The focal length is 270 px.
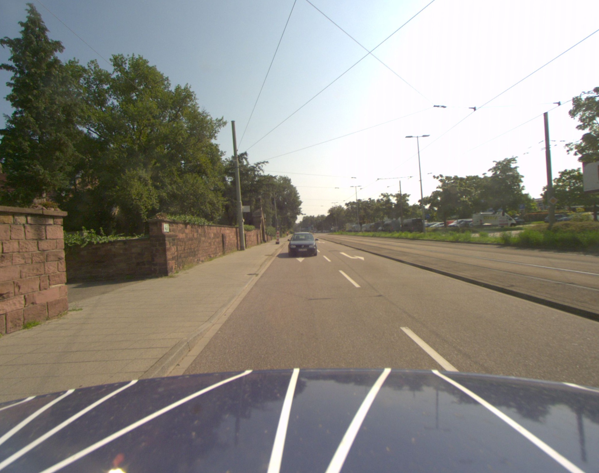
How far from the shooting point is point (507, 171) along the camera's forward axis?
1461 inches

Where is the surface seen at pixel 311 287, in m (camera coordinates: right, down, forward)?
(0.35, 1.48, 7.88)

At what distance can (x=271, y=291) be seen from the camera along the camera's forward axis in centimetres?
755

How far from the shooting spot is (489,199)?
39.2 m

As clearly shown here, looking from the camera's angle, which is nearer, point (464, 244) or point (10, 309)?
point (10, 309)

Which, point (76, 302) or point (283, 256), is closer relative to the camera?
point (76, 302)

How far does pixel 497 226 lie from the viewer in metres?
39.0

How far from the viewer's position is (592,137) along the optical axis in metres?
15.9

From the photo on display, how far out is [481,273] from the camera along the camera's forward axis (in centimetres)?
856

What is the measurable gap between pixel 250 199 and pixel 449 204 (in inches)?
1144

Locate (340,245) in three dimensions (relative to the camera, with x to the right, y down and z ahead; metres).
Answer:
(4.07, 0.87, 26.82)

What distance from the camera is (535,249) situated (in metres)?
13.0

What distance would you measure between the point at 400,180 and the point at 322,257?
156 ft

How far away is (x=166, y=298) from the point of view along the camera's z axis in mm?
6963

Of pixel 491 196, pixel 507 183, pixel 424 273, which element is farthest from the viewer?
pixel 491 196

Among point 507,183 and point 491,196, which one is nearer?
point 507,183

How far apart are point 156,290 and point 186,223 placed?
425cm

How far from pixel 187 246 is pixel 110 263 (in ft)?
9.39

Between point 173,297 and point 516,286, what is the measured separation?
869cm

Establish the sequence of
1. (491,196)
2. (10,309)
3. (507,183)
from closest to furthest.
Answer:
(10,309) → (507,183) → (491,196)

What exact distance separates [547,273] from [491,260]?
2.99 m

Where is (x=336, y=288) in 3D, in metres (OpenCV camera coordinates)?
(1.04, 1.46, 7.61)

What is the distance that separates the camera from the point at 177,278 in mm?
10063
